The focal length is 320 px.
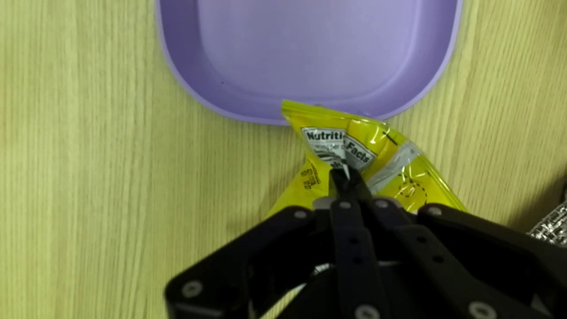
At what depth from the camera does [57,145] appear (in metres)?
0.235

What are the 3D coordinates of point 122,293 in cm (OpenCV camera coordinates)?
(-12.7, 10.7, 25.1)

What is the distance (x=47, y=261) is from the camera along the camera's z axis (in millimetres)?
247

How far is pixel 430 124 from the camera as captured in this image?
0.772 ft

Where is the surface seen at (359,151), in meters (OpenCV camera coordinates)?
(0.039, -0.002, 0.172)

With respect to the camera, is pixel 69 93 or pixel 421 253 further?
pixel 69 93

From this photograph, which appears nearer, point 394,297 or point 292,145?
point 394,297

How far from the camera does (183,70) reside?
0.203 meters

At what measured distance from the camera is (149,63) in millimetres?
227

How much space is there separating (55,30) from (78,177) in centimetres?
10.3

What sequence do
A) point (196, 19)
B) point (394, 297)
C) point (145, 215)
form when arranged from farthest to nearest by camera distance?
point (145, 215) → point (196, 19) → point (394, 297)

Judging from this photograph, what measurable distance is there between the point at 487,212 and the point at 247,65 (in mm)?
209

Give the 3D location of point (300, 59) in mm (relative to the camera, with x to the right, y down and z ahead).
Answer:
(10, -67, 225)

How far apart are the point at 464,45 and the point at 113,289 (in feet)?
1.041

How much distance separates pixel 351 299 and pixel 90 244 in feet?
0.788

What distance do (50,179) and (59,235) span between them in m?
0.043

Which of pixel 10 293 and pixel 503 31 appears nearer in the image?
pixel 503 31

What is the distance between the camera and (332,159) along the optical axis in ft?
0.570

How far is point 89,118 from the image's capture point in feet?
0.761

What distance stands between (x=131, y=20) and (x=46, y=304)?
226 millimetres

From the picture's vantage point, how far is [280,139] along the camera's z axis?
0.235 meters

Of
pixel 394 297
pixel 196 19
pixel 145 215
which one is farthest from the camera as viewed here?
pixel 145 215

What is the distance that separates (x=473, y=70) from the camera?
23.0cm
